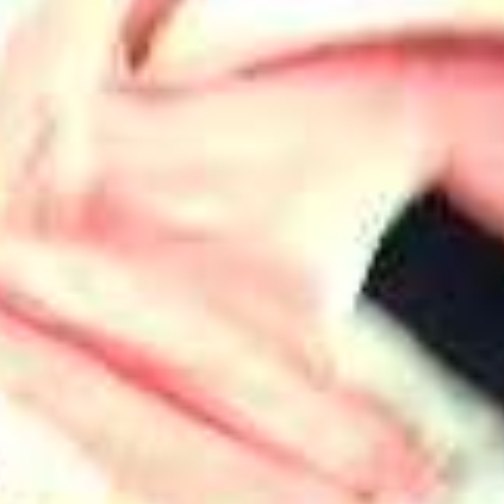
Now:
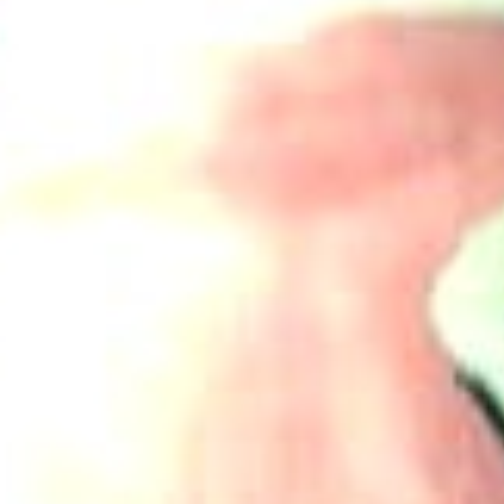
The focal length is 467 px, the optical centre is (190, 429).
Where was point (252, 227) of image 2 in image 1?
out of view
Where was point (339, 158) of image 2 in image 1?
out of view
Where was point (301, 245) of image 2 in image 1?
out of view
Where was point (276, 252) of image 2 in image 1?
out of view
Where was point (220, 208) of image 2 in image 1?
out of view
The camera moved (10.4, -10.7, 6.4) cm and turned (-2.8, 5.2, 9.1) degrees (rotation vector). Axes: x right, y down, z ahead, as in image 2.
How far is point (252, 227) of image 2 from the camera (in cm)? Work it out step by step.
In image 1: out of view, so can't triangulate
Depth: about 10.7 cm
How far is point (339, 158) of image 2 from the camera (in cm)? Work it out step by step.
In image 1: out of view, so can't triangulate
Depth: about 9.2 cm
